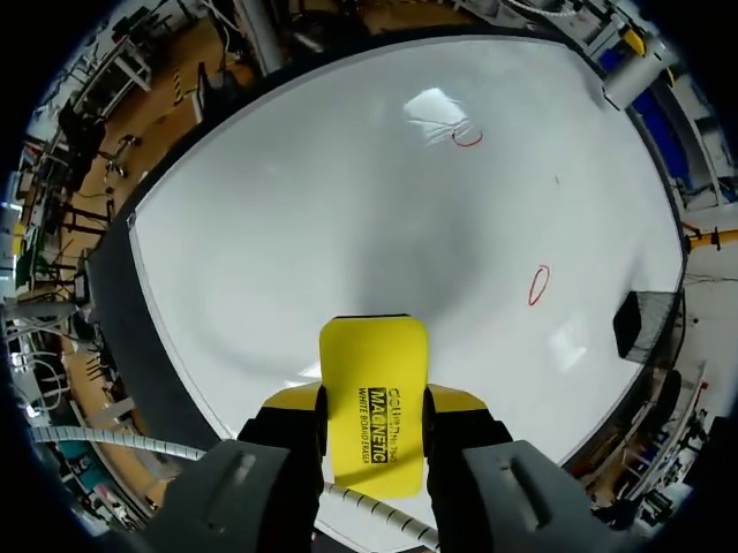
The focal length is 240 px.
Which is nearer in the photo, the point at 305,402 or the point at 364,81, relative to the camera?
the point at 305,402

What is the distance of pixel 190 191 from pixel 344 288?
0.634ft

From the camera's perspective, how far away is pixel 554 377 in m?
0.187

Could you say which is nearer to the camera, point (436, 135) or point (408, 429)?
point (408, 429)

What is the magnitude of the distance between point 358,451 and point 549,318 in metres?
0.204

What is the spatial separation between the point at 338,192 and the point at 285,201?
0.149ft

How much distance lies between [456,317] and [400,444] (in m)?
0.120

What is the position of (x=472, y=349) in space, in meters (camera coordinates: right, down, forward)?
(0.081, 0.056, 0.186)

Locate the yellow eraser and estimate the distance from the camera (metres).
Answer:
(371, 369), 0.094 metres

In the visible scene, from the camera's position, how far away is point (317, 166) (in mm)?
186

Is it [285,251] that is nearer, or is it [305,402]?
[305,402]

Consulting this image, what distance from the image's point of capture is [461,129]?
188mm

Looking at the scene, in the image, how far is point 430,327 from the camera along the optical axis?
0.610ft

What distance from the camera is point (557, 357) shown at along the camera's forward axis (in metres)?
0.187

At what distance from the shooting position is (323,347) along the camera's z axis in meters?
0.095

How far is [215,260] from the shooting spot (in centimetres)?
18.5

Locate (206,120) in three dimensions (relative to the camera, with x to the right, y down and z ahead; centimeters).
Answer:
(-19.8, -19.0, 18.6)

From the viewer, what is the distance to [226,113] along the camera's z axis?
0.611 feet
